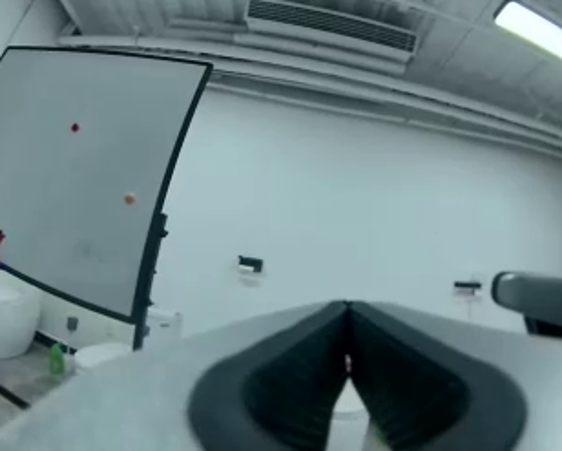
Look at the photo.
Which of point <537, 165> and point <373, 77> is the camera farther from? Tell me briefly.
That would be point <537, 165>.

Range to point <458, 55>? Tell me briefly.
It's about 1.58 meters away.

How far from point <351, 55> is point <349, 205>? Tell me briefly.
It comes to 1.13 meters.

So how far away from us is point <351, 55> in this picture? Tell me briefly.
About 1.66 meters.

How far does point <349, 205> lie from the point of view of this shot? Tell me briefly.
It's 2.05 meters away.

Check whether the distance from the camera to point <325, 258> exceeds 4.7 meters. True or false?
False.

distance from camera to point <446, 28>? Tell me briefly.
About 1.38 meters.

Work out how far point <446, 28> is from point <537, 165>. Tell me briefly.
Somewhere around 1.89 meters.

